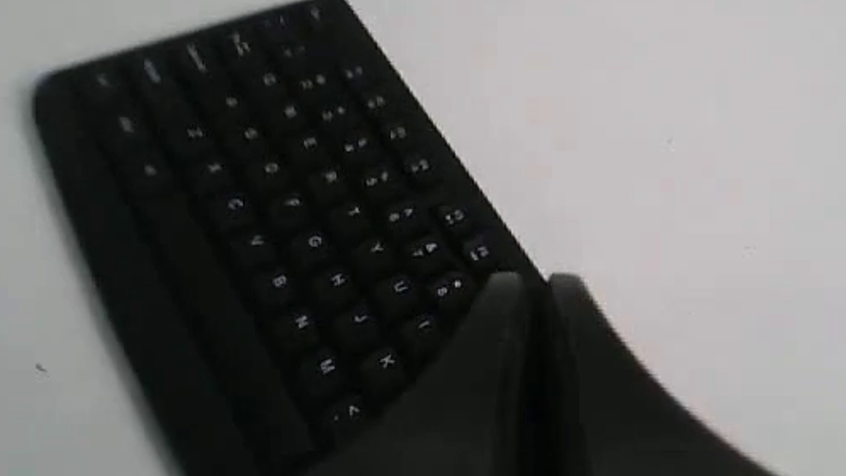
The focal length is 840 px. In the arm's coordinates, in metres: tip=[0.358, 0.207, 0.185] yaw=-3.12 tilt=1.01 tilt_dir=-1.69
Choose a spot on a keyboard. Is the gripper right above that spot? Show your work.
Keyboard: at (253, 213)
Spot straight below the gripper: below the image
Error right in the image ≈ -0.065 m
Error up in the image ≈ 0.132 m
Image right, in the arm's axes = (cos(yaw), sin(yaw)) = (cos(-3.12), sin(-3.12)) = (-1.000, -0.022)
Image up, in the arm's axes = (-sin(yaw), cos(yaw)) = (0.022, -1.000)
Move = error right × image right + error up × image up = -0.065 × (-1.000, -0.022) + 0.132 × (0.022, -1.000) = (0.068, -0.131) m
Goal = tip + move = (0.358, 0.207) + (0.068, -0.131) = (0.426, 0.076) m
Distance to move = √(0.068² + (-0.131)²) = 0.148 m
Lined up (within 0.02 m)? 0.148 ≥ 0.02, so no
